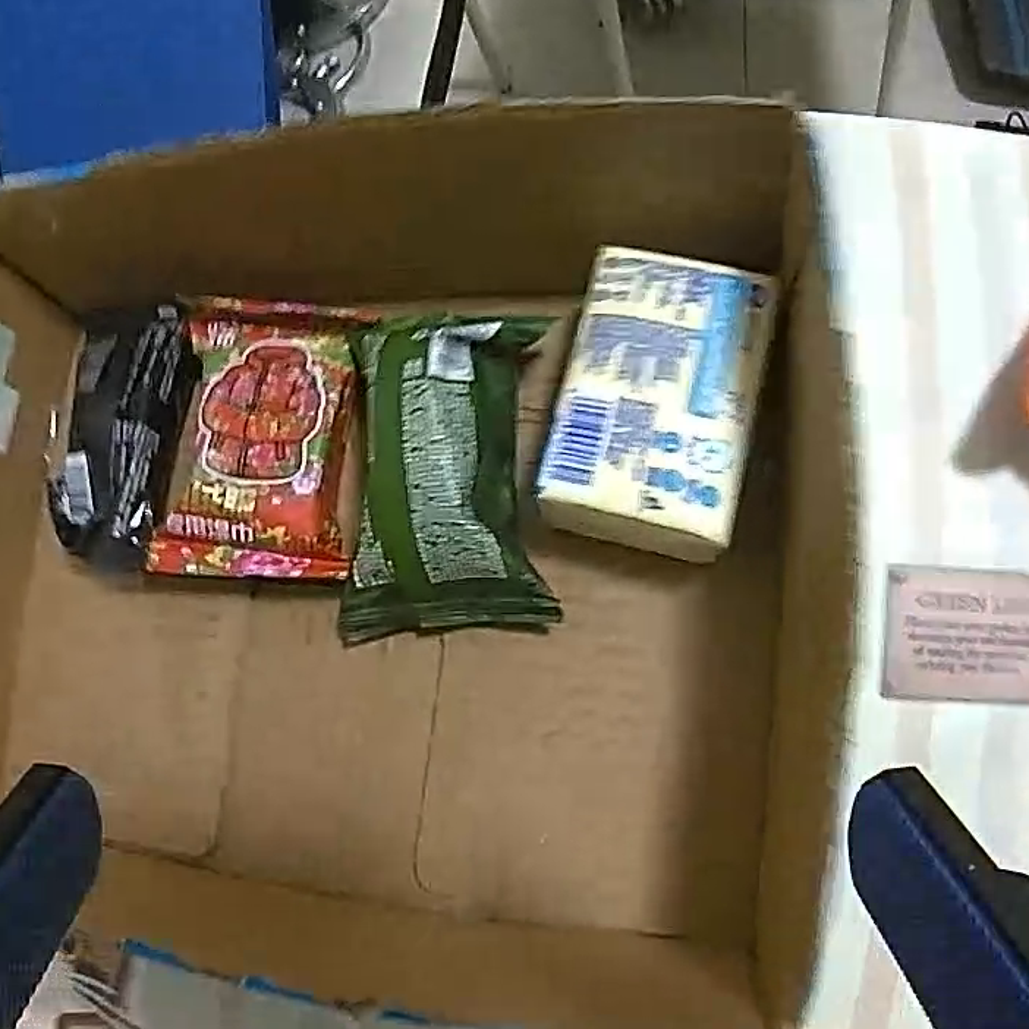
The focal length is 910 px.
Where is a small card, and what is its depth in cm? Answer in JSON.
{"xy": [971, 635], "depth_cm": 28.5}
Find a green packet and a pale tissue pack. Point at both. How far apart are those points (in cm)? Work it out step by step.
Green packet: pixel (443, 474), depth ≈ 28.8 cm
Pale tissue pack: pixel (663, 408), depth ≈ 27.3 cm
Offset in the image plane ≈ 7.1 cm
Depth offset = 28.8 - 27.3 = 1.5 cm
Straight-line distance = √(offset in the image plane² + depth offset²) = √(7.1² + 1.5²) = 7.3 cm
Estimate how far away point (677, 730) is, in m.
0.294
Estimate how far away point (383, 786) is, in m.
0.316
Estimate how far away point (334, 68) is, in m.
0.793
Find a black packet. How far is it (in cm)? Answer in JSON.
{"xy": [120, 437], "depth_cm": 34.4}
